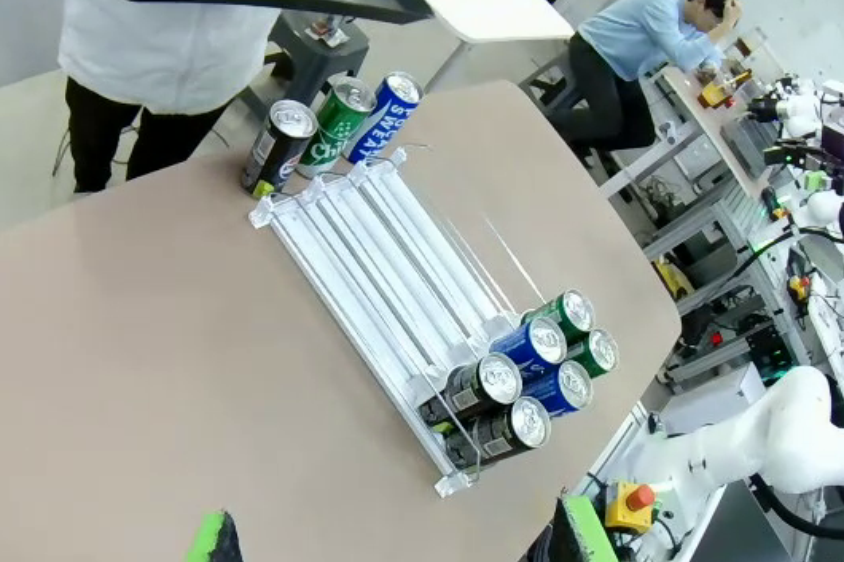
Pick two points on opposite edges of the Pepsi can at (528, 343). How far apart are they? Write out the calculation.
Actual size ≈ 5.2 cm
Opposite edges: (519, 328), (545, 371)
Size in pixels = √((545 − 519)² + (371 − 328)²) = 50 px
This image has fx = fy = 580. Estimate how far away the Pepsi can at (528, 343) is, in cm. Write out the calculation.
Distance = focal length × actual size / size in pixels = 580 × 5.2 / 50 = 60.3 cm
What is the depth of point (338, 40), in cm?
155.2
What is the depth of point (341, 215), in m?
0.68
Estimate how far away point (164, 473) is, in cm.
49.0
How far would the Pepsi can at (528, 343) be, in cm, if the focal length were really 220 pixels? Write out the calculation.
Distance = focal length × actual size / size in pixels = 220 × 5.2 / 50 = 22.9 cm
